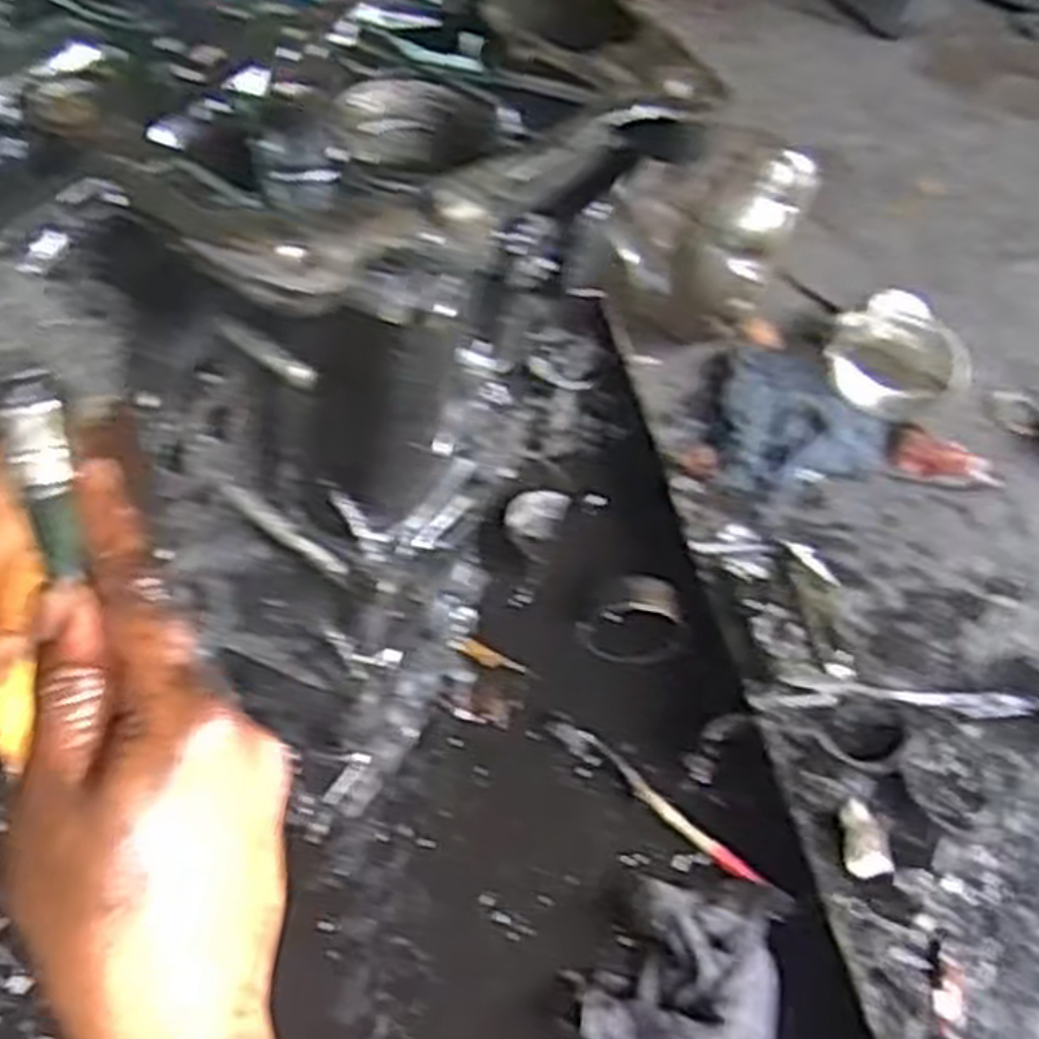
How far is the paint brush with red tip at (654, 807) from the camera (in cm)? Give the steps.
Edges: (555, 719), (759, 888)
True size ~ 16.3 cm
Size in the image = sqrt((759 - 555)**2 + (888 - 719)**2) = 265 px
Focal length ~ 1210 px
Depth = focal length * true size / size in the image = 1210 * 16.3 / 265 = 74.4 cm
